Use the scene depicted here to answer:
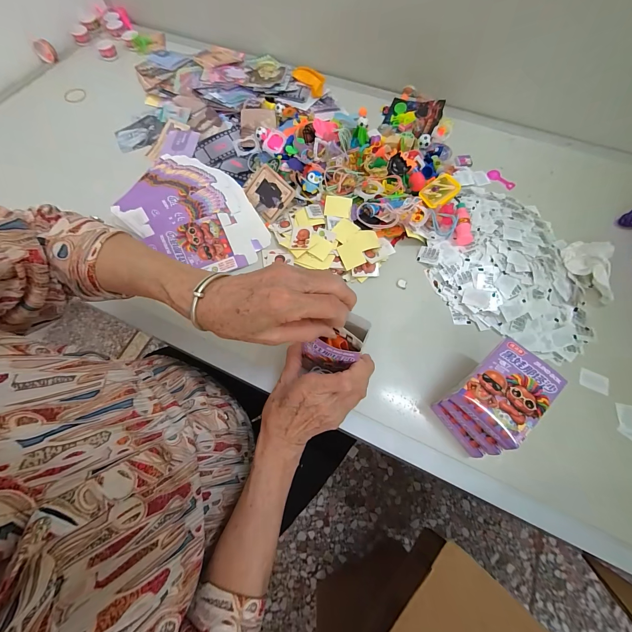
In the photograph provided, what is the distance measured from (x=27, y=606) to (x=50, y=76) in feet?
2.972

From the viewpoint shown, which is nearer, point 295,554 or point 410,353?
point 410,353

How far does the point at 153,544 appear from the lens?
0.215 metres

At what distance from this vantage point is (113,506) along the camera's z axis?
0.696ft

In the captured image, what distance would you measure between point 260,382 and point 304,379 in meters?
0.092

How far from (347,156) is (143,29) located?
2.201 feet

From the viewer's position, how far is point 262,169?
0.456 meters

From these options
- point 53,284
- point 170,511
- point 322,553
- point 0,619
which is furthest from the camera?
point 322,553

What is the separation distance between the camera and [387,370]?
36.2 cm

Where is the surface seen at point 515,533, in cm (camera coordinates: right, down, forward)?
(56.7, 61.9, 80.3)

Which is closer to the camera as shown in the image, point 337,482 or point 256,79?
point 256,79

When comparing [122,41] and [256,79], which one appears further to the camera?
[122,41]

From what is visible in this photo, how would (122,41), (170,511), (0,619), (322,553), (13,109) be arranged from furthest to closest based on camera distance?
(322,553), (122,41), (13,109), (170,511), (0,619)

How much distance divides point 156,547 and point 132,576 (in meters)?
0.023

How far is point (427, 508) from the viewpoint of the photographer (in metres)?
0.828

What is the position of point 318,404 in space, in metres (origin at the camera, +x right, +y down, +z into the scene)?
(0.002, 0.088, 0.280)

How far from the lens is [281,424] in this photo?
0.957 feet

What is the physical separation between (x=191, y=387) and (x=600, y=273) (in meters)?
0.566

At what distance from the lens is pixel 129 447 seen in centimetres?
23.8

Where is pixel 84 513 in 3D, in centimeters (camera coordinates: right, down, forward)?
(-15.6, 13.3, 19.0)

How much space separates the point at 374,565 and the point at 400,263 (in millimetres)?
837

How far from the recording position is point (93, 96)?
579mm

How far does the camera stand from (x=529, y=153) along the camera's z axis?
0.502 m
